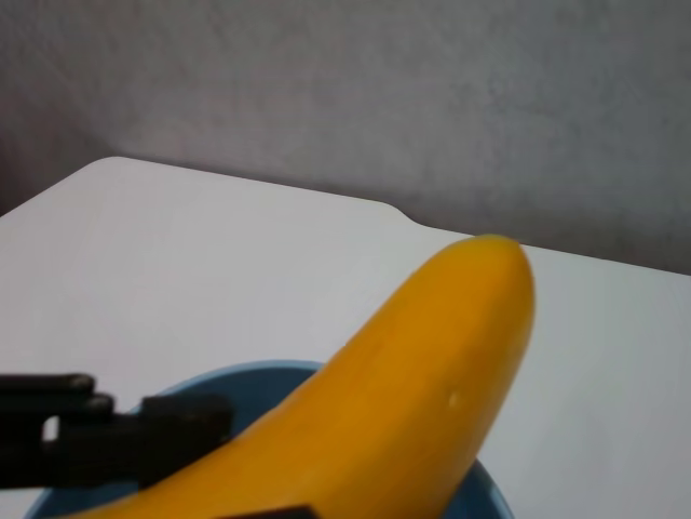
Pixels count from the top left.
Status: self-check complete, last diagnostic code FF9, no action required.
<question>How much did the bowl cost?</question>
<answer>I can't tell from a photo.</answer>
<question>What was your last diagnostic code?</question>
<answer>My last diagnostic code was FF9.</answer>
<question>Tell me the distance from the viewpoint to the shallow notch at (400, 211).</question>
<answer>about 23.8 inches</answer>
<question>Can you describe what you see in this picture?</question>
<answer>A long, smooth yellow-orange object is held close to my camera by dark gripper fingers, above a blue round container on a white surface with a grey wall behind.</answer>
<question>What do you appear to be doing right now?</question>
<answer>Moving a held object at a container.</answer>
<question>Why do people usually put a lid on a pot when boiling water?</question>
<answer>A lid traps heat, so the water boils faster and uses less energy.</answer>
